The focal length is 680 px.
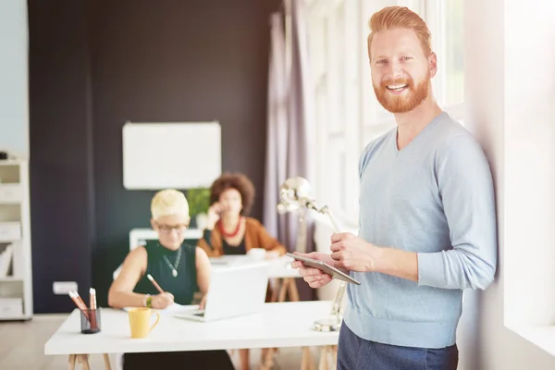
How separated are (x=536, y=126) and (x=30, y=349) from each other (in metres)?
4.64

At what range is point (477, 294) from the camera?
1.83 meters

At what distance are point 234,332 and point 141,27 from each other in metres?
5.24

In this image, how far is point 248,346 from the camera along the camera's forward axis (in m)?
2.50

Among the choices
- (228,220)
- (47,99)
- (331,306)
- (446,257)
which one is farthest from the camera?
(47,99)

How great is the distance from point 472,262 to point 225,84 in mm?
5960

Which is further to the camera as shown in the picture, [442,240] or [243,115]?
[243,115]

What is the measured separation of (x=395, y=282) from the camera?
167cm

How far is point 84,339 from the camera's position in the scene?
252 centimetres

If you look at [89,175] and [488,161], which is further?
[89,175]

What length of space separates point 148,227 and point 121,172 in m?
0.64

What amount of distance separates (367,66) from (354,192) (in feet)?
3.23

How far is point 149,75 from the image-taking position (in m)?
7.17

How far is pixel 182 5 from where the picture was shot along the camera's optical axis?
723 cm

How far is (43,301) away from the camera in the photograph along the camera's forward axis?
21.8ft

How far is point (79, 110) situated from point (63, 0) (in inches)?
42.2

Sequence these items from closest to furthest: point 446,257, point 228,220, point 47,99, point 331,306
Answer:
point 446,257 → point 331,306 → point 228,220 → point 47,99

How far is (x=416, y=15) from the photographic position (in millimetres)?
1639

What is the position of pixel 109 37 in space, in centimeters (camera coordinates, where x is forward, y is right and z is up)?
(711, -177, 155)

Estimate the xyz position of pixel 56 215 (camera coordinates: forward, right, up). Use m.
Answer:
(6.61, -2.16, -0.30)

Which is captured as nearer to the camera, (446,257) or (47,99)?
(446,257)

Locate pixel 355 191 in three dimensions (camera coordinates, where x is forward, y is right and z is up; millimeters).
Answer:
(4656, 539, -41)

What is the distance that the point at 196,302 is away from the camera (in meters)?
3.38
